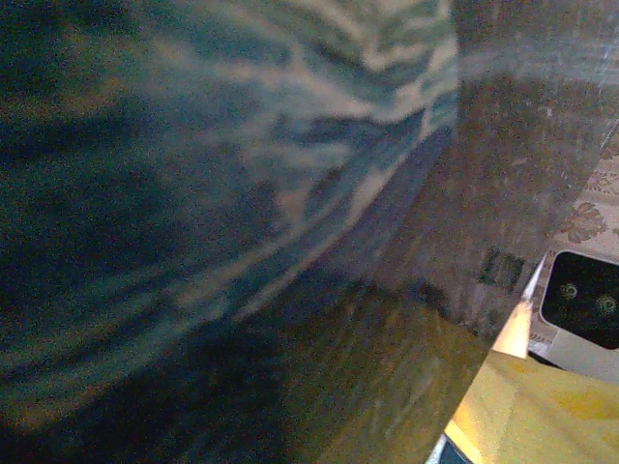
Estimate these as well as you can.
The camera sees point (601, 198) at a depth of 0.592 meters.
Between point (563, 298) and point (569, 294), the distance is 0.004 meters.
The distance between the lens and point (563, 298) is 0.198 meters.
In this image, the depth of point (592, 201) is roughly 0.599 meters.
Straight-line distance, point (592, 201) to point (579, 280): 0.516 meters.
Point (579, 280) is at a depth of 0.194 meters.
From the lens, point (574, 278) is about 0.196 meters away.
